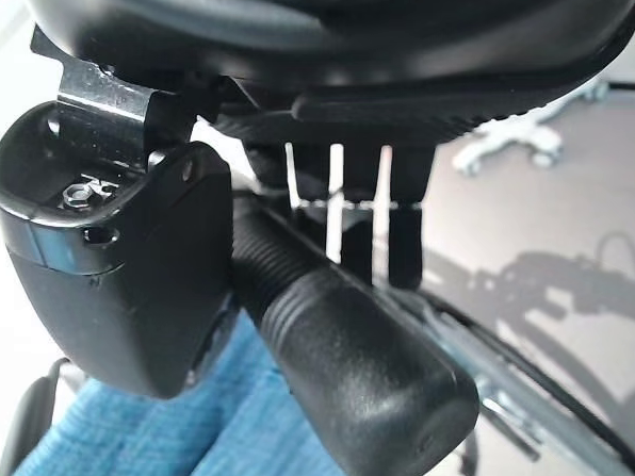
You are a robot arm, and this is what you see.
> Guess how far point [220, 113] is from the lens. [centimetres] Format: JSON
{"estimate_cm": 7.5}
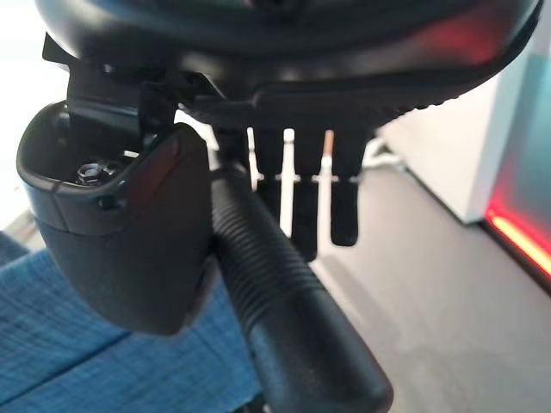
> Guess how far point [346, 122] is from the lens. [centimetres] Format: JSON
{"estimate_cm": 8.0}
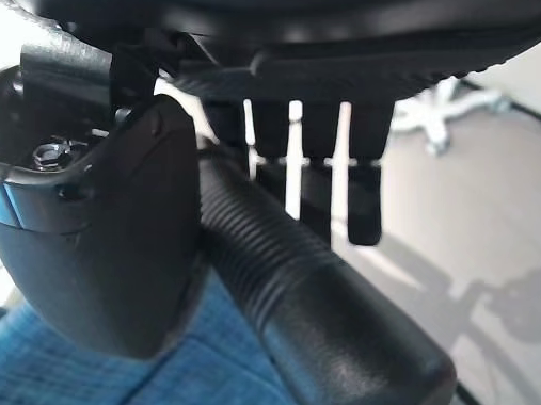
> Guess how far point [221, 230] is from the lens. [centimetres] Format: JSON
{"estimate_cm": 8.3}
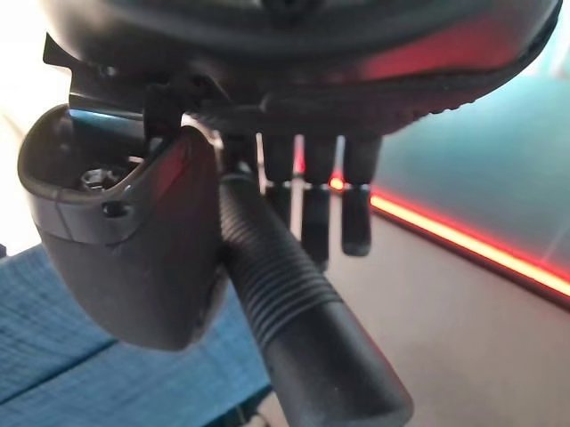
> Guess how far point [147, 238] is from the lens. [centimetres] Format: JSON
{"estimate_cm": 6.1}
